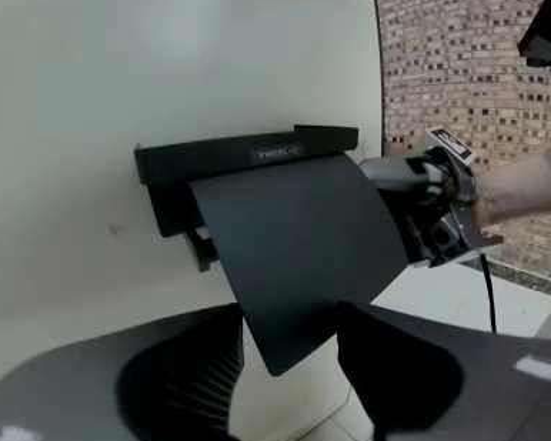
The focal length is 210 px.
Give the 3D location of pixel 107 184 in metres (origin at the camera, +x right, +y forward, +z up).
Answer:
(-0.154, 0.169, 0.029)

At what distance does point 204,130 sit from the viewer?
20.1 centimetres

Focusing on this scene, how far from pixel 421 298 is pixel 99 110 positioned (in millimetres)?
1423

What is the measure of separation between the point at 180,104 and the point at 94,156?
93 millimetres

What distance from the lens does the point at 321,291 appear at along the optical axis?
10.4 cm

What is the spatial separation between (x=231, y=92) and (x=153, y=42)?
9.4cm

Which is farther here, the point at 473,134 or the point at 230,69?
the point at 473,134

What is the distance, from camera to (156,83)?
16.3 cm

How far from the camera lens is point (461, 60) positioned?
38.98 inches

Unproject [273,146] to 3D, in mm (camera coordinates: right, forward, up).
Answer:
(-1, 115, 42)

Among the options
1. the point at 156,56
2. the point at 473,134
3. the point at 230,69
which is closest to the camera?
the point at 156,56

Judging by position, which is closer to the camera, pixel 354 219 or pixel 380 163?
pixel 354 219

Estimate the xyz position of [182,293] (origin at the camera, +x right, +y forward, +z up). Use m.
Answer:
(-0.110, 0.241, -0.087)

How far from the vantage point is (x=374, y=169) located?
0.170 metres

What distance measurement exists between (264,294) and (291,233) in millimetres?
32

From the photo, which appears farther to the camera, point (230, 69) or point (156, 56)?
point (230, 69)

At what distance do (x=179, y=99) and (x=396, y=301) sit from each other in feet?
4.314

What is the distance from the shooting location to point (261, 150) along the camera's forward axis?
11.4cm

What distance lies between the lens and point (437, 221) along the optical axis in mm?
186

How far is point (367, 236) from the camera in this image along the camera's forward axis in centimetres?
12.0

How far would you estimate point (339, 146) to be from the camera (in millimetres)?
135

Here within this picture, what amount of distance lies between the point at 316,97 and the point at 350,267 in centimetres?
24.3

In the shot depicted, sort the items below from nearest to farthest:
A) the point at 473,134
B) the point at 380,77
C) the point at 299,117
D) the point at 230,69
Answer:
the point at 230,69, the point at 299,117, the point at 380,77, the point at 473,134
